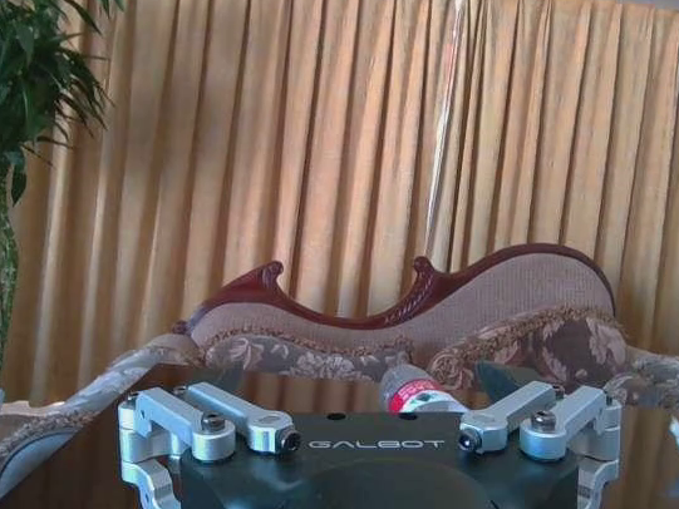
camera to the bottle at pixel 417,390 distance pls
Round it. 0.5 m.
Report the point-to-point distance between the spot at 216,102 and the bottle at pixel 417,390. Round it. 2.1 m.
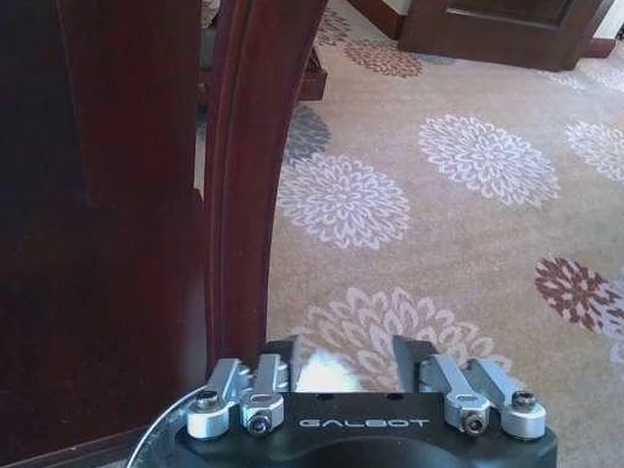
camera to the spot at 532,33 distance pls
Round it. 1.9 m.
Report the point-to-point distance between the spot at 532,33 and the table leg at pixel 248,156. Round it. 1.9 m.
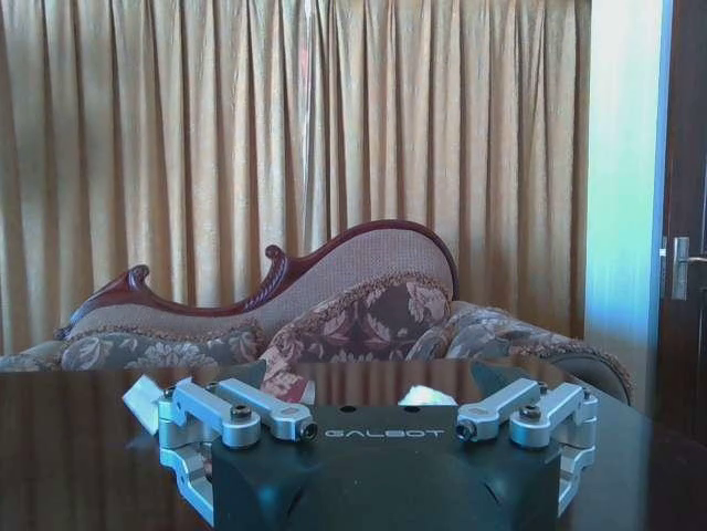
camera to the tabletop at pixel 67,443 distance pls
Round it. 0.4 m.
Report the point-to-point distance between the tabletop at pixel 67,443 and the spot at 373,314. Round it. 1.2 m.
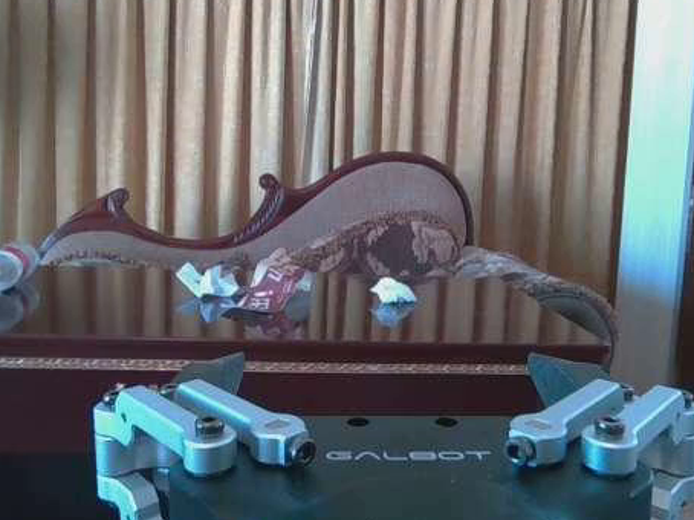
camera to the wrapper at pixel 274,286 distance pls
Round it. 0.9 m.
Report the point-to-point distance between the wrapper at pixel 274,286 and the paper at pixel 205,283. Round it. 0.1 m.
